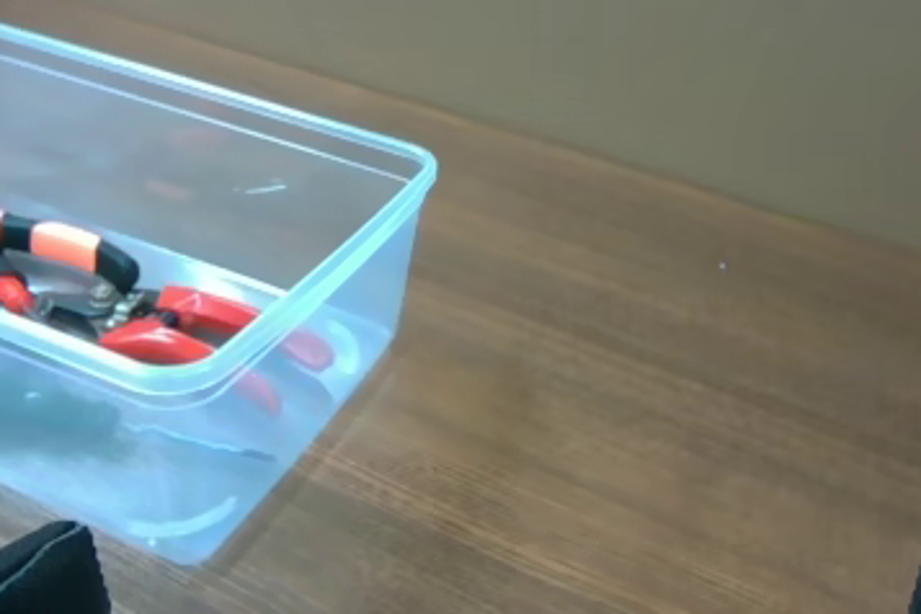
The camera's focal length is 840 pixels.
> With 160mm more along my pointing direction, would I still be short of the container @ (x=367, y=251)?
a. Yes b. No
a
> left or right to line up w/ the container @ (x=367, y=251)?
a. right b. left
b
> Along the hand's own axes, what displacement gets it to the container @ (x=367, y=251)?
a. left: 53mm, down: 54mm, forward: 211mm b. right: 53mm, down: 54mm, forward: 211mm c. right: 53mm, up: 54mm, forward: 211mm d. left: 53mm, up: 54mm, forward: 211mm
a
